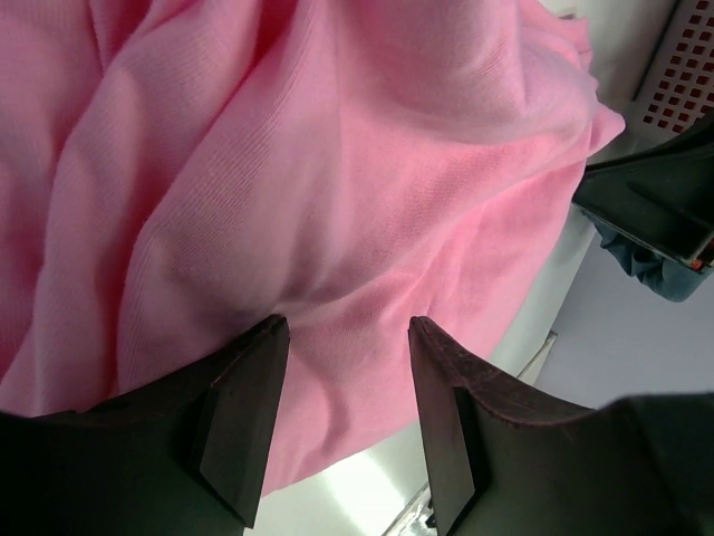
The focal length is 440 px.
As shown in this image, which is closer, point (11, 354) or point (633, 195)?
point (11, 354)

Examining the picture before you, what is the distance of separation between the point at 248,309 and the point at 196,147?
46mm

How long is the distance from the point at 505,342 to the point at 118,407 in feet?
1.595

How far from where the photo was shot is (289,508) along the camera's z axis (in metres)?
0.248

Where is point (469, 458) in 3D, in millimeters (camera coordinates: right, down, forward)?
(17, 29, 68)

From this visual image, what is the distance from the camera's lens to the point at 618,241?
19.79 inches

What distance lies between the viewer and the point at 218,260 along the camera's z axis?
0.333ft

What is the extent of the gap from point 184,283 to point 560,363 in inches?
34.03

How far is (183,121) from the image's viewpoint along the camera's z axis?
0.293 ft

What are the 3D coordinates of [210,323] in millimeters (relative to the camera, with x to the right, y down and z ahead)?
(-39, 13, 112)

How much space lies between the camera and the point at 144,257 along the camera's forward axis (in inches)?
3.62

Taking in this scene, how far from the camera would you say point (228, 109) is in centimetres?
9.3

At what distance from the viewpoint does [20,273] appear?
8.7 cm

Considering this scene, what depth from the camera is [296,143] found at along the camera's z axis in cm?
10.3

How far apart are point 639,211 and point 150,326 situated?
262mm

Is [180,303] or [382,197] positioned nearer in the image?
[180,303]

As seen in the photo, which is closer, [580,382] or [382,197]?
[382,197]

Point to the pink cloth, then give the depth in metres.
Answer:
[336,168], 0.119 metres
